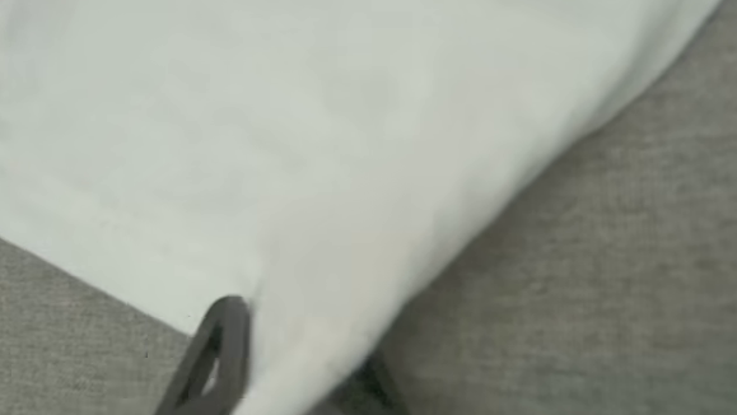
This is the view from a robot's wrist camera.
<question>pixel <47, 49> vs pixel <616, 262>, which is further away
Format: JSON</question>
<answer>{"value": "pixel <47, 49>"}</answer>
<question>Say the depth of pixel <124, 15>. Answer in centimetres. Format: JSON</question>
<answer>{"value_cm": 11}</answer>
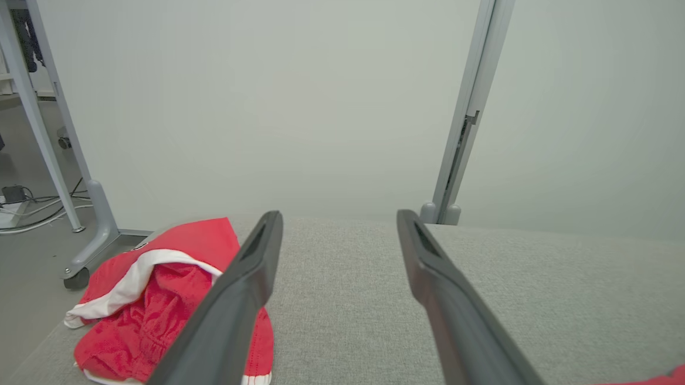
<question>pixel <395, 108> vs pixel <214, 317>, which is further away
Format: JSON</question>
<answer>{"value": "pixel <395, 108>"}</answer>
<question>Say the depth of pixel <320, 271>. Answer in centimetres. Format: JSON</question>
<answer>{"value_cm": 36}</answer>
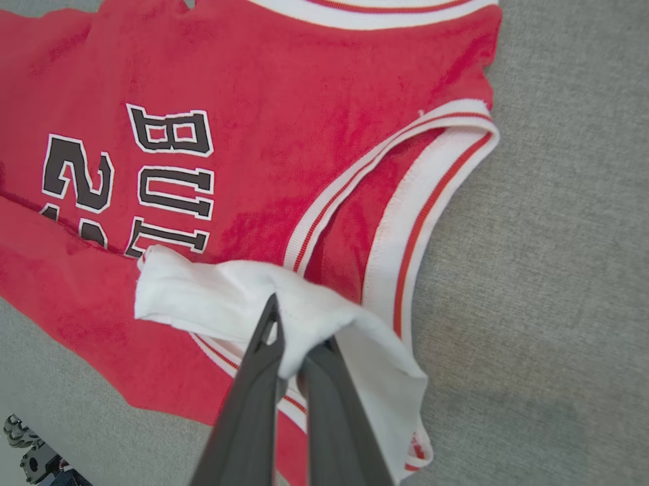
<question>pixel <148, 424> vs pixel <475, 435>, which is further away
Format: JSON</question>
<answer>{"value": "pixel <148, 424>"}</answer>
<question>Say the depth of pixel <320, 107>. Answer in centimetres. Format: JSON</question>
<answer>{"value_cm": 17}</answer>
